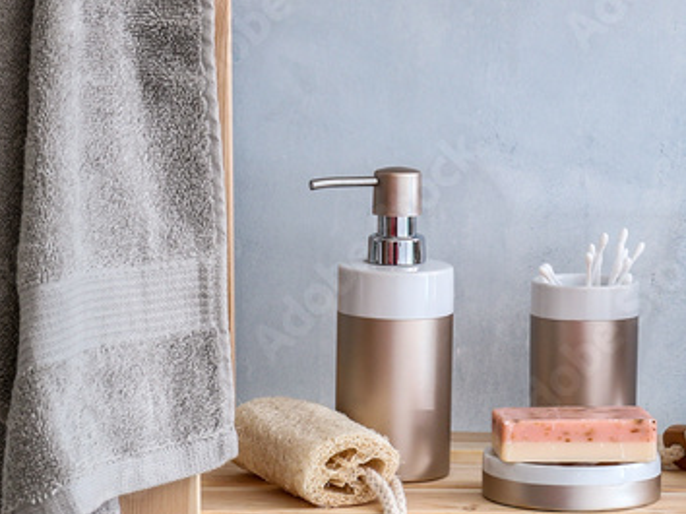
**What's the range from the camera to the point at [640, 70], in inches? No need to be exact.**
59 inches.

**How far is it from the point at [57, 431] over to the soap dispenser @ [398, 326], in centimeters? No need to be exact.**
23 centimeters.

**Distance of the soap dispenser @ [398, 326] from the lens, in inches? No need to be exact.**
52 inches.

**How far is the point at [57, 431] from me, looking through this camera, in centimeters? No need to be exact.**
118 centimeters.

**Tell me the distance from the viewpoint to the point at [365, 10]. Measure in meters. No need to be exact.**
1.50 meters.

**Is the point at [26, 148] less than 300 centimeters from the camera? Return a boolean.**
True

